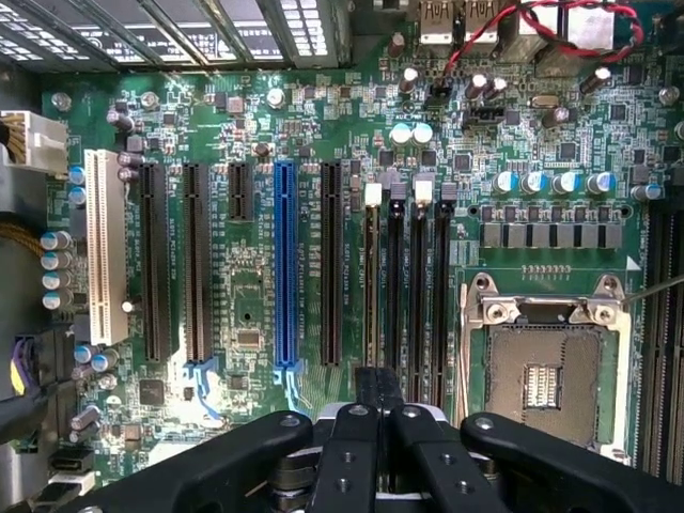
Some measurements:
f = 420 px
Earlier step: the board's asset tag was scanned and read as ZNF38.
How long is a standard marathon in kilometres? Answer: About 42.2 kilometres
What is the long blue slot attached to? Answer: The long blue slot is on the green circuit board.
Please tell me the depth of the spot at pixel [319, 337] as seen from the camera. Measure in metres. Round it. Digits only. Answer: 0.19
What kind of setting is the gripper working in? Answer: Inside an open computer case
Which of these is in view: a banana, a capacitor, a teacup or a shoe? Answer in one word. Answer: Capacitor
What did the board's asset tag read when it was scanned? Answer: The board's asset tag read ZNF38.
